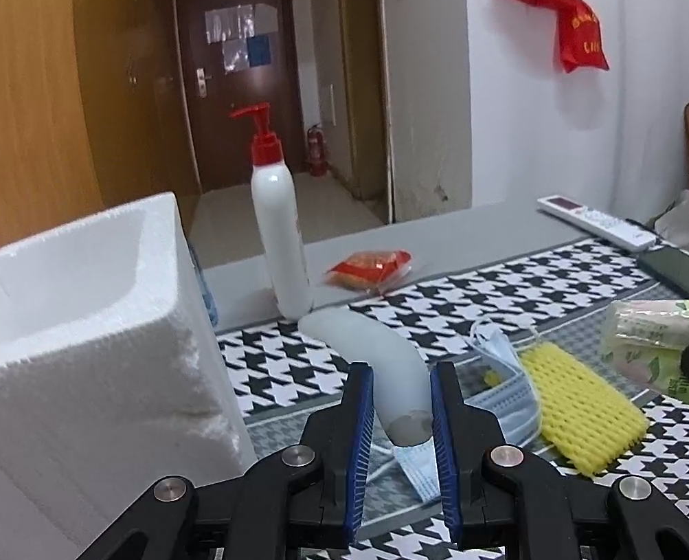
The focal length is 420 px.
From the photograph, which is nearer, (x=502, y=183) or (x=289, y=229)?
(x=289, y=229)

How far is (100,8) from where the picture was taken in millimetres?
1177

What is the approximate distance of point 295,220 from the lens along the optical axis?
1.223 ft

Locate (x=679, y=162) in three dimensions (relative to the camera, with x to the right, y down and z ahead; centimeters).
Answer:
(172.2, -61.1, 163.0)

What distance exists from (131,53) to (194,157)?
192.2 cm

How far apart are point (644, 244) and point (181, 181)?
9.626 feet

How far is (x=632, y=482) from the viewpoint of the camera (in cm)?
6.1

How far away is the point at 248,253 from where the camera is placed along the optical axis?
2.432m

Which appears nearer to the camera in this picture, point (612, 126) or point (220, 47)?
point (612, 126)

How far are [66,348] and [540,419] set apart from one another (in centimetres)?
24.1

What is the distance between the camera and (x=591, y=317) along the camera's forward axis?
34.2 centimetres

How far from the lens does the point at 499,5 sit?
44.52 inches

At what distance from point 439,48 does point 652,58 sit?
103.7 cm

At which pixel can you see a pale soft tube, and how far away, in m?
[391, 358], 0.131 m

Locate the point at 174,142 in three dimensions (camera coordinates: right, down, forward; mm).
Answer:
(-1238, -957, 2747)

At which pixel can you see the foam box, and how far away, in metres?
(54, 330), 0.123 metres

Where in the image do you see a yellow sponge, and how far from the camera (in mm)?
(583, 413), 239 mm

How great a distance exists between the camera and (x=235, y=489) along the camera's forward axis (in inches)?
3.10

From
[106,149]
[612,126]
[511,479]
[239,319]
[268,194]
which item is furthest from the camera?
[612,126]

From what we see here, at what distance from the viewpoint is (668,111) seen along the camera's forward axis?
1.479 meters
